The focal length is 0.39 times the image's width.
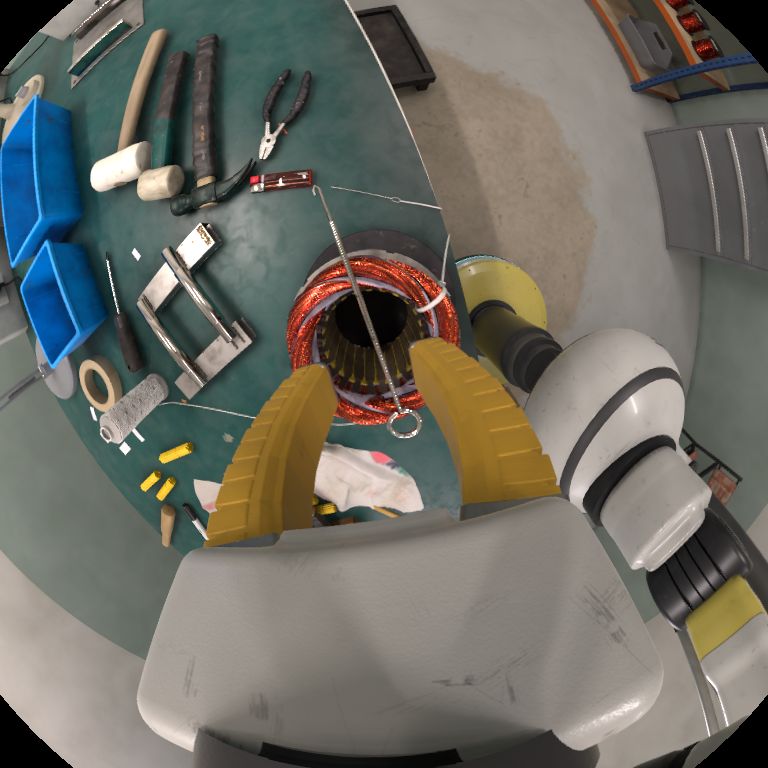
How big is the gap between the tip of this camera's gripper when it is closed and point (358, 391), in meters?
0.12

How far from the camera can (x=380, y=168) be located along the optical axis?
30.5cm

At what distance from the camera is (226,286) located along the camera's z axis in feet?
1.18

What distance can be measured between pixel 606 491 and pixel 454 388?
1.179 feet

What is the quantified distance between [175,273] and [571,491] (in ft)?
2.04

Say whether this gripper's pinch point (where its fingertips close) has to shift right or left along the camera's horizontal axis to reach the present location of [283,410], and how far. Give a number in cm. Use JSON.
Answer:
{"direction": "left", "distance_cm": 3.6}

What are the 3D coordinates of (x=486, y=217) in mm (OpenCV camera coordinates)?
(400, -650, 990)

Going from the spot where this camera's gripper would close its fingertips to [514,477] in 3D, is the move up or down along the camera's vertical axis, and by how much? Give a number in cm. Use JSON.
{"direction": "down", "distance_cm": 2.7}

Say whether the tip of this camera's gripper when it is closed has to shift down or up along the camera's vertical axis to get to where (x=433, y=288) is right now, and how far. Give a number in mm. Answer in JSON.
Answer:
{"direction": "up", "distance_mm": 67}

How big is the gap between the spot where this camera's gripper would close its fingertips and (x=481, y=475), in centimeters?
10.8

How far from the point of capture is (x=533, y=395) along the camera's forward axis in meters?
0.41

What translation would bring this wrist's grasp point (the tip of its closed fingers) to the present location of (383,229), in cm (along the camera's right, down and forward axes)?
(0.6, -18.4, 16.1)

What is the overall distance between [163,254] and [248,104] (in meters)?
0.24

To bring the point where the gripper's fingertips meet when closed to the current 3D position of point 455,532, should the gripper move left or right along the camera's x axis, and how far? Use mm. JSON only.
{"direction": "right", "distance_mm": 19}

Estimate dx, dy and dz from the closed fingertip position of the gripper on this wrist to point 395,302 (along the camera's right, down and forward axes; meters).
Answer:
(0.021, -0.100, 0.203)

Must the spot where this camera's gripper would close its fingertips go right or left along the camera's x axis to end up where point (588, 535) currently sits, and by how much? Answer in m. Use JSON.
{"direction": "right", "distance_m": 0.040}

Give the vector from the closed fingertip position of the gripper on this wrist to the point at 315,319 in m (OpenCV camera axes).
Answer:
(-0.045, -0.045, 0.051)

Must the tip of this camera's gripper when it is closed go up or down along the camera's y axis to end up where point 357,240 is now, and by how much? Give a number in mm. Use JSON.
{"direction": "up", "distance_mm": 170}

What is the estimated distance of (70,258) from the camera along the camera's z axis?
0.26 meters

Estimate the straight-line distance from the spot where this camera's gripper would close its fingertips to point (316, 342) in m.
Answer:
0.10
